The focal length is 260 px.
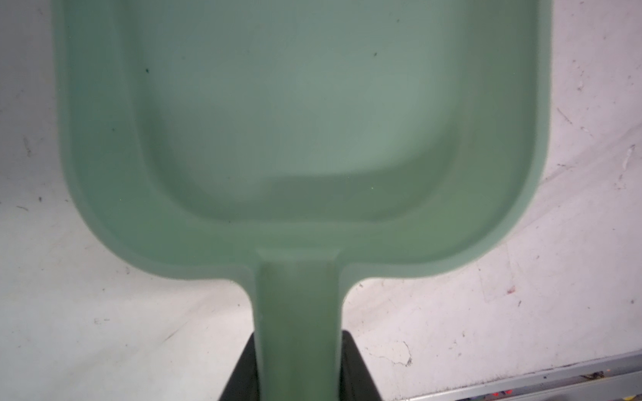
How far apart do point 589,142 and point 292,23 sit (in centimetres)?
15.9

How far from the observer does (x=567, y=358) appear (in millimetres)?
185

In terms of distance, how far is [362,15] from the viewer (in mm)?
94

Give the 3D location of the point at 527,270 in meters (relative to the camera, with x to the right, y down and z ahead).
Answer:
(0.118, 0.038, 0.159)

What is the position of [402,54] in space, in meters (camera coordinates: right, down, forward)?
(0.029, -0.050, 0.096)

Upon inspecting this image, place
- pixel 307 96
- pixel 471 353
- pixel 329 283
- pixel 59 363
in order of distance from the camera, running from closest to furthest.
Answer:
1. pixel 329 283
2. pixel 307 96
3. pixel 59 363
4. pixel 471 353

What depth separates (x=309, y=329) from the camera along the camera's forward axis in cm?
7.4

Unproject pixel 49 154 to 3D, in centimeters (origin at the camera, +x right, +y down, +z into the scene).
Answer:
(-11.4, -1.8, 10.0)

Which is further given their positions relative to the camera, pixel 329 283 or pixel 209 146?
pixel 209 146

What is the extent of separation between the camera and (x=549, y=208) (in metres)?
0.15

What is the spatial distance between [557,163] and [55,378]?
28.3 cm

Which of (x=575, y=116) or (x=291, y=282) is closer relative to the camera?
(x=291, y=282)

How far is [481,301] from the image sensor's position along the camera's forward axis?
160mm

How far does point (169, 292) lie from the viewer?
125 mm

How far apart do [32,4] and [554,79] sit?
0.720ft

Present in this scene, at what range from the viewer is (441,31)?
0.315 ft

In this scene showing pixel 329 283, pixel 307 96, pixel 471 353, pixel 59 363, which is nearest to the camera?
pixel 329 283

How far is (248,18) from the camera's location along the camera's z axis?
90 mm

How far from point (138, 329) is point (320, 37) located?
0.15 m

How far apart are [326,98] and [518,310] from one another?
0.17 meters

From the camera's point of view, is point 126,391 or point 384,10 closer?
point 384,10

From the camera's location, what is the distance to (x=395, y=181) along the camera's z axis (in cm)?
10.2

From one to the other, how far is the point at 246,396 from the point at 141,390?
120 mm
